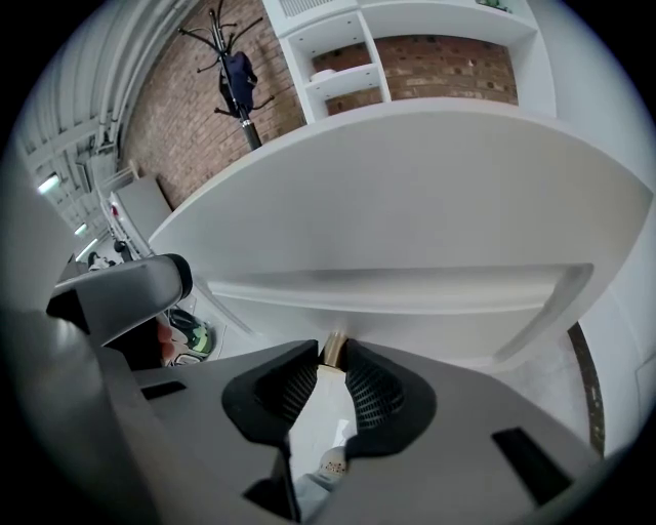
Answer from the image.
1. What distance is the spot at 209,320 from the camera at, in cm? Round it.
100 cm
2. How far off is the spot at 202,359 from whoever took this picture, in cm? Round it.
74 cm
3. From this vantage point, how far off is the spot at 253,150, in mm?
534 mm
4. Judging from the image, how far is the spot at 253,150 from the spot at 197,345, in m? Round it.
1.12 m
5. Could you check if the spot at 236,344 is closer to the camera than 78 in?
yes
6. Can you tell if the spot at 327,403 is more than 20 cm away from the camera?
yes
